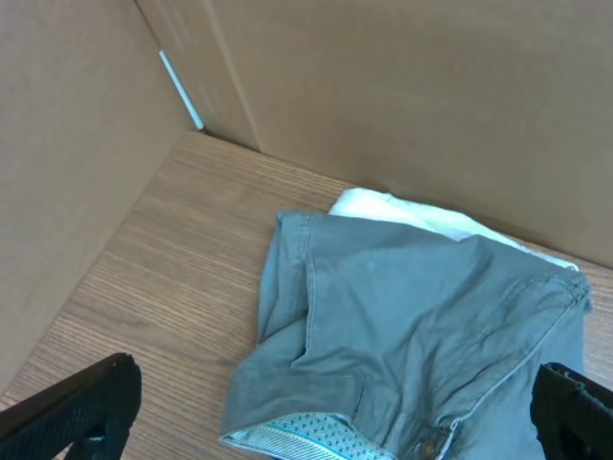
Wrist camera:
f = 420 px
Prompt: Is point 121,37 more in the foreground than point 376,77?
Response: No.

Prompt: Which one is closer to the lens, the back wall seen at 439,102 or point 568,419, in this image?
Response: Point 568,419.

Prompt: What distance separates point 295,329 from the camera?
Response: 36.0 cm.

Prompt: What's the z-distance of point 95,54 from the camera?
Response: 42.2 cm.

Prompt: Estimate the camera's range to point 379,334.
Response: 37.5 cm.

Prompt: Are the camera and point 591,217 separated by more than 70 cm?
Response: No.

